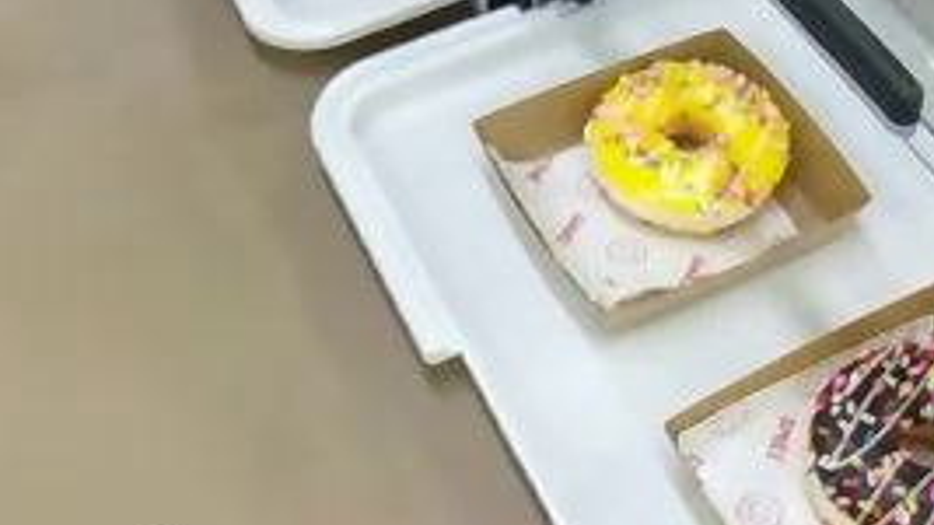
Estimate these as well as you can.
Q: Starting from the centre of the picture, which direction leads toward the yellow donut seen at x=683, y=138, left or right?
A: right
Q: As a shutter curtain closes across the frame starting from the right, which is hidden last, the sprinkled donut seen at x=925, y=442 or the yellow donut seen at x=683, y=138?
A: the yellow donut
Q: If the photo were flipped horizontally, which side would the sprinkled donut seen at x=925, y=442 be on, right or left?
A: left
